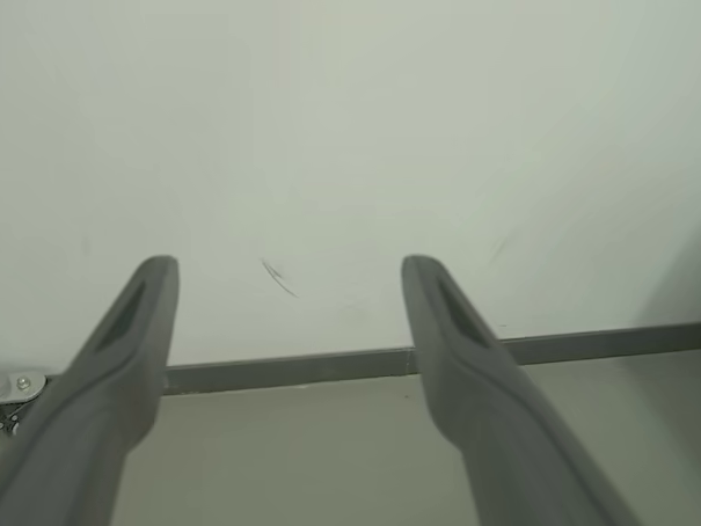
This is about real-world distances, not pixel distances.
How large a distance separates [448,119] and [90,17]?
345 millimetres

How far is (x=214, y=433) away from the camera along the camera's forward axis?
68.8 centimetres

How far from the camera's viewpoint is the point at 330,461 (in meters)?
0.662

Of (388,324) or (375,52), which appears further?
(388,324)

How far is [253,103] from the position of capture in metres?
0.521

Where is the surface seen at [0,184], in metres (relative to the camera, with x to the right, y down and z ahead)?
(-0.349, -0.076, 0.533)

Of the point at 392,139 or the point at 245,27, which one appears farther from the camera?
the point at 392,139

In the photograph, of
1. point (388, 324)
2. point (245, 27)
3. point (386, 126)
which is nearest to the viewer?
point (245, 27)

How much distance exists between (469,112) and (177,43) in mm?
285

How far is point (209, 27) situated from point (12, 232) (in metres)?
0.305

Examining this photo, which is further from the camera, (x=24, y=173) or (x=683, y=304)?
(x=683, y=304)

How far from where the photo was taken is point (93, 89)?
49.1cm

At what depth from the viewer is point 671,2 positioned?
510 mm

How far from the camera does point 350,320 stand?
2.304ft

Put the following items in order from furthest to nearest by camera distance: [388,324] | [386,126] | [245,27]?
[388,324], [386,126], [245,27]

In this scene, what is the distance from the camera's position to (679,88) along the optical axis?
56.6 centimetres

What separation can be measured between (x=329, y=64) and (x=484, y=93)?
0.504 ft

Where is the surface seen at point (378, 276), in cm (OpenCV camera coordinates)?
(3.1, 1.5, 66.7)

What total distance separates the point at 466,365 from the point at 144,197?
1.744ft

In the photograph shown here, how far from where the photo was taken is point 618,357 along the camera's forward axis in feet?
2.572

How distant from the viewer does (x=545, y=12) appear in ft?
1.649

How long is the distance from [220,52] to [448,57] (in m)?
0.210

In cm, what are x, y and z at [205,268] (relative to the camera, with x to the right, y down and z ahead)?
(-16.2, 0.6, 62.9)
